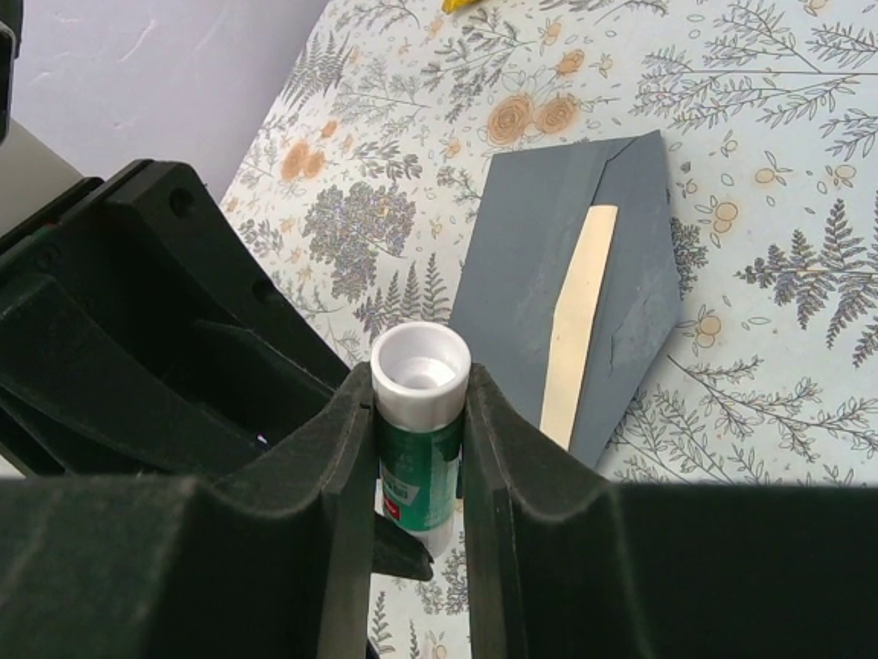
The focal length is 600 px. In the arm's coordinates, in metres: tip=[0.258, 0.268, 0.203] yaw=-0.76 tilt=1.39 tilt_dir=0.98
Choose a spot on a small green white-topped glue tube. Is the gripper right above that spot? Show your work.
Small green white-topped glue tube: at (419, 360)
Going straight down, the gripper lands at: (697, 473)
Gap right in the picture ~ 0.012 m (as if seen from straight overhead; perspective puts the point's pixel left of the landing spot)
Gap up in the picture ~ -0.002 m
Picture right, in the arm's axes = (cos(yaw), sin(yaw)) = (cos(-0.76), sin(-0.76)) = (0.725, -0.689)
Picture up, in the arm's axes = (-sin(yaw), cos(yaw)) = (0.689, 0.725)
Move = gap right * picture right + gap up * picture up = 0.012 * (0.725, -0.689) + (-0.002) * (0.689, 0.725) = (0.007, -0.010) m
New position = tip + move = (0.258, 0.268) + (0.007, -0.010) = (0.265, 0.258) m
Length of the move = sqrt(0.007**2 + (-0.010)**2) = 0.012 m
Lined up (within 0.02 m)? 0.012 < 0.02, so yes
